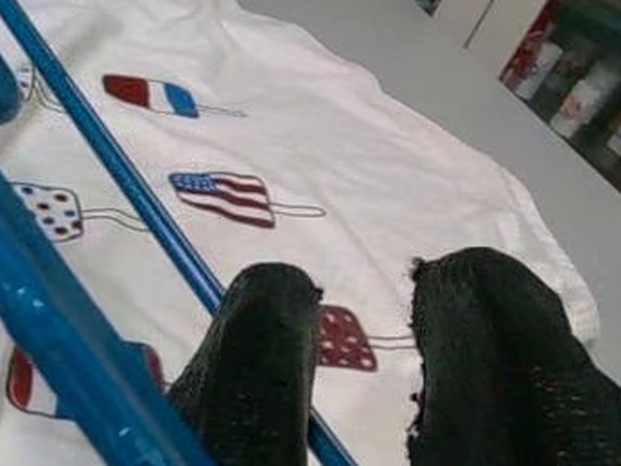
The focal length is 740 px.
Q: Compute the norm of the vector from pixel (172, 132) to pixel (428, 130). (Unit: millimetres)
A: Best guess: 208 mm.
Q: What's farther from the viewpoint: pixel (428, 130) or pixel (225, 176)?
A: Pixel (428, 130) sits farther back.
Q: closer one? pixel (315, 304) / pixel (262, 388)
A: pixel (262, 388)
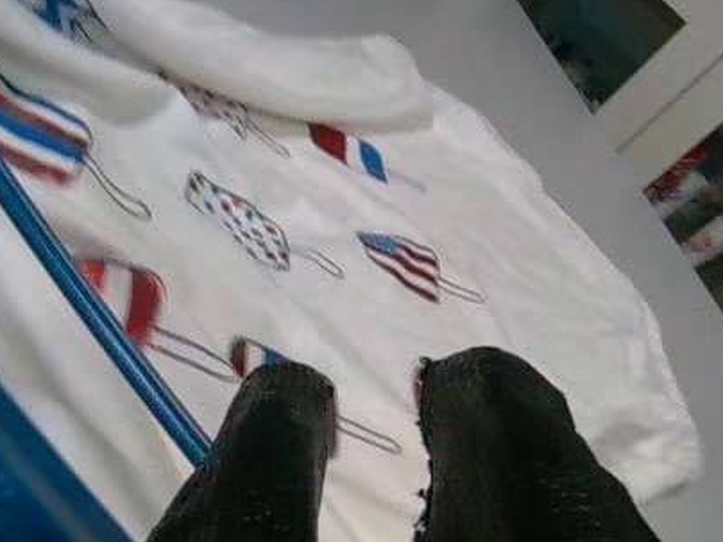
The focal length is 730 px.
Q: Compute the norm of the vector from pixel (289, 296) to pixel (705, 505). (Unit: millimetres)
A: Best guess: 288 mm.
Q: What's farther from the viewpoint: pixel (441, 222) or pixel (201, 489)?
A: Pixel (441, 222) sits farther back.
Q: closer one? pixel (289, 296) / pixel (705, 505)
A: pixel (289, 296)
